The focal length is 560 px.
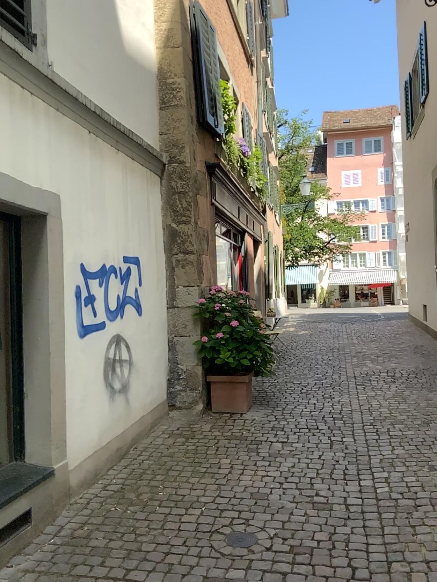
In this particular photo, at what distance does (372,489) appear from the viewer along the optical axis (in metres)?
3.79

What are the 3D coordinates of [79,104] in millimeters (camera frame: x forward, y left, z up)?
(4043, 1007, 1350)

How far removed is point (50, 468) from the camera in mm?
3527

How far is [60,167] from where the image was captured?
3.72 metres

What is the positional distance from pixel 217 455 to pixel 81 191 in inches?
92.6

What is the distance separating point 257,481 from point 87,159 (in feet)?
8.73

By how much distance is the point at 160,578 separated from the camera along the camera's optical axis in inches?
110

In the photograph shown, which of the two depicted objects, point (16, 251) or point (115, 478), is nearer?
point (16, 251)

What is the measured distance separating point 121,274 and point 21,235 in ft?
3.99

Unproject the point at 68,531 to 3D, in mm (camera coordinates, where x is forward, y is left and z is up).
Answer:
(3324, 880, -1414)

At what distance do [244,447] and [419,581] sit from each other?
7.26 feet

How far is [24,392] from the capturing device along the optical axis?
11.8ft

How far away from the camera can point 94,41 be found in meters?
4.49

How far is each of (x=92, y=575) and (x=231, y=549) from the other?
0.74 metres

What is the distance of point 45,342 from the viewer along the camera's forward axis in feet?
11.7

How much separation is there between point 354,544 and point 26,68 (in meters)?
3.32

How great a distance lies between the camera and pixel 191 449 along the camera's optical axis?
472cm

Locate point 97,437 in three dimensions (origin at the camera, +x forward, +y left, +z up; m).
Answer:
(4.16, 0.89, -1.08)

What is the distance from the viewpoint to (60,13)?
385 centimetres
